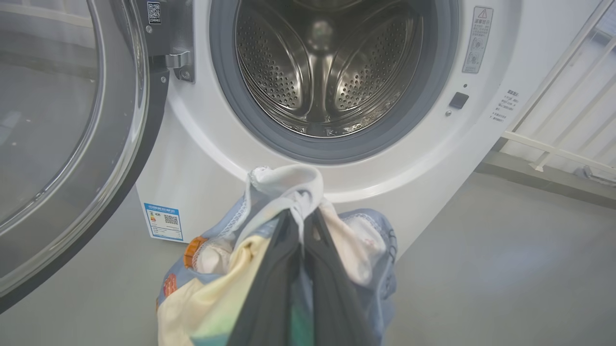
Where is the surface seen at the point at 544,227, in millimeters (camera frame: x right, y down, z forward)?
(1040, 253, 1002)

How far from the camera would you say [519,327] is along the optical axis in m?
0.578

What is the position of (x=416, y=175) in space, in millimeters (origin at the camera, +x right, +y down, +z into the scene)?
(190, 11, 411)

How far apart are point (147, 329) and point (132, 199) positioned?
32.2 centimetres

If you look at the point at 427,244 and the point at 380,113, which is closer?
the point at 380,113

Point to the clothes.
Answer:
[284,182]

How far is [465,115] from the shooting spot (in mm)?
356

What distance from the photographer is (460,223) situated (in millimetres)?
875

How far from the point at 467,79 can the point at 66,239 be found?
51.3 centimetres

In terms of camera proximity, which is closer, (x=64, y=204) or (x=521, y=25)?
(x=64, y=204)

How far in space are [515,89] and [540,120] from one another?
52.95 inches

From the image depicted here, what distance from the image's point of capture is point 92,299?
409mm

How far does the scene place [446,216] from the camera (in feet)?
2.927

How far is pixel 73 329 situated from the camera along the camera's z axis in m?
0.368

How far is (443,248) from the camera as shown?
0.742 metres

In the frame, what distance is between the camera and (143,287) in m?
0.448

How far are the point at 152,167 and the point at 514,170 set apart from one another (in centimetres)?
167.7

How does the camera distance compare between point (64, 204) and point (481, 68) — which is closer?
point (64, 204)
